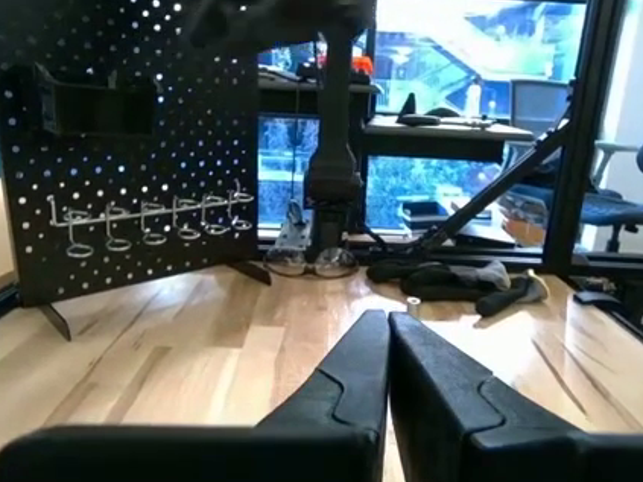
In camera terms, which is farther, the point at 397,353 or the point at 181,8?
the point at 181,8

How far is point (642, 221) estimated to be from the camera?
193.7 centimetres

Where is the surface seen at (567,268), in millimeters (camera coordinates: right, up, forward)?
(387, -43, 766)

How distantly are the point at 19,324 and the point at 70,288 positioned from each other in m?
0.065

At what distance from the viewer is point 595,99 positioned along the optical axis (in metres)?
0.690

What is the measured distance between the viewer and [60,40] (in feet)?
1.572

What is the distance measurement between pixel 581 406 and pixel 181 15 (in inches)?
22.25

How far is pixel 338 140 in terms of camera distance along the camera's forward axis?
28.73 inches

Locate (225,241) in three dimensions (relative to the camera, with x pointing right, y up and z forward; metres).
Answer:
(-0.124, 0.000, 0.641)

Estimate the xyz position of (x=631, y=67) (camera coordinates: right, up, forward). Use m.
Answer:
(1.805, 1.009, 2.829)

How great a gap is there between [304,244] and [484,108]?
2884 millimetres

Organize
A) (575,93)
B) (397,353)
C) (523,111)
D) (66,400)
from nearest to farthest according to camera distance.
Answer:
(397,353) → (66,400) → (575,93) → (523,111)

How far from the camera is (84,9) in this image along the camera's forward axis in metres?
0.487

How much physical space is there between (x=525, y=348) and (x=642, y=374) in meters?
0.111

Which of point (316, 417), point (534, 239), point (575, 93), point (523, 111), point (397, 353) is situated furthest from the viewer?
point (523, 111)

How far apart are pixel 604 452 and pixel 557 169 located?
2.613 ft

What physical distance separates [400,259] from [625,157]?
9.123 feet

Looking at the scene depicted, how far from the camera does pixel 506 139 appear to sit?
3.327ft

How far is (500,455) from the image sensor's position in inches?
1.85

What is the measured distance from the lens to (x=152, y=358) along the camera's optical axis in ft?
1.553

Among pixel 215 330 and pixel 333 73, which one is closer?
pixel 215 330

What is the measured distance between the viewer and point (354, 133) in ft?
3.447

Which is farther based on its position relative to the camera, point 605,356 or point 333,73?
point 333,73
